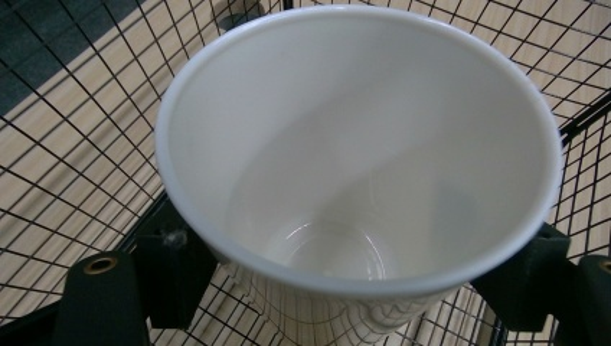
distance camera pixel x=118, y=209
[cm] 19.7 centimeters
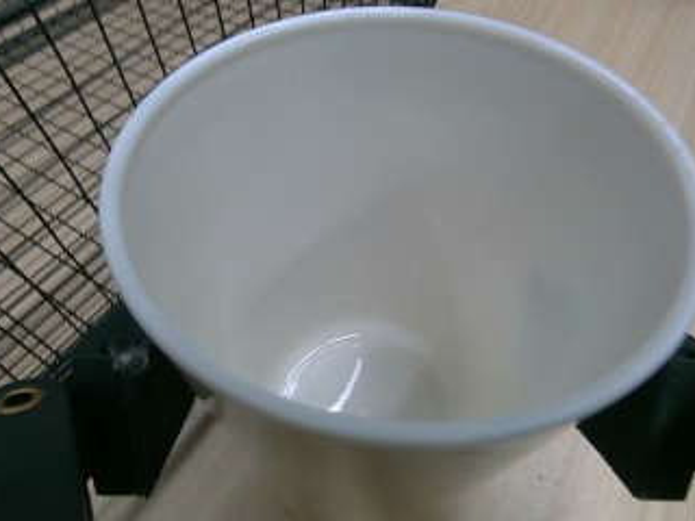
distance camera pixel x=594, y=465
[cm] 13.5 centimeters
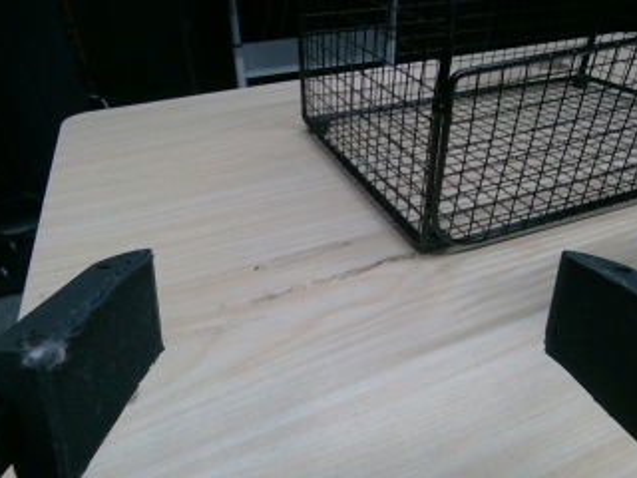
distance camera pixel x=263, y=307
[cm] 20.2 centimeters
